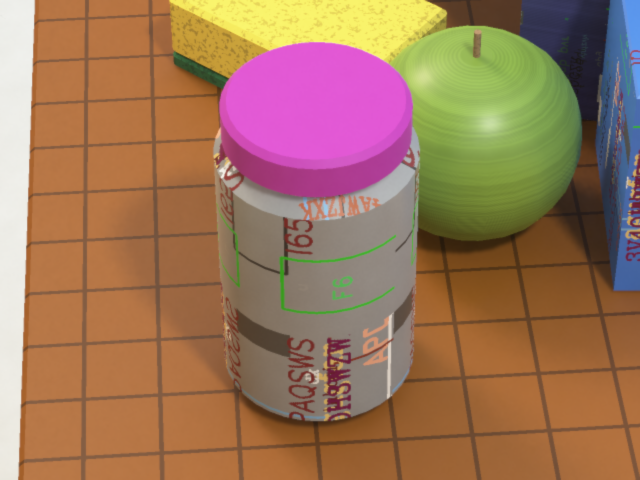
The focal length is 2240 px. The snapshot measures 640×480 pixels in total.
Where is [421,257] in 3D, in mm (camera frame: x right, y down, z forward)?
(35, 6, 779)

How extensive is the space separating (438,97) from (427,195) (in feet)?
0.109

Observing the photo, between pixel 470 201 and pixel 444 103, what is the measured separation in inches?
1.33

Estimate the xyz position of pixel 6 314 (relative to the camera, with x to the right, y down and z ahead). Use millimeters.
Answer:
(-283, 67, 2020)

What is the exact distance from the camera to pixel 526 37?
81.0cm

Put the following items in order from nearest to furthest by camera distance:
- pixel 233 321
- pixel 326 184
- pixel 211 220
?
pixel 326 184 < pixel 233 321 < pixel 211 220

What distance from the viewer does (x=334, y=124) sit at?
656mm

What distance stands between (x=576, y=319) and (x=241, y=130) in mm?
162

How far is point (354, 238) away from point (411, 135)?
3.6 centimetres

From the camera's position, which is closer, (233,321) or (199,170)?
(233,321)

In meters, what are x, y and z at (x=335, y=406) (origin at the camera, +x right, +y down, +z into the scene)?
(0.005, 0.053, 0.713)

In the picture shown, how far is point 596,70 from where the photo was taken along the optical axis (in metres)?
0.812

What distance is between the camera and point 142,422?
2.381 ft

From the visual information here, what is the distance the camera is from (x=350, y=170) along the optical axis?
648mm

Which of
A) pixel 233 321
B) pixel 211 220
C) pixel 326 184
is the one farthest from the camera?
pixel 211 220

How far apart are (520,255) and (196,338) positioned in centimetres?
11.8

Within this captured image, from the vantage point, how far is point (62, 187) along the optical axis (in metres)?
0.806

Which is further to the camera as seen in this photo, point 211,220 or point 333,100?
point 211,220

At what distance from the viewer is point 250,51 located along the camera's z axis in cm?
81.9

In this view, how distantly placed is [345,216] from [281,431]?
0.097 metres

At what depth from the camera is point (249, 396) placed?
2.374ft

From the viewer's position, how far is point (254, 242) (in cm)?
67.1
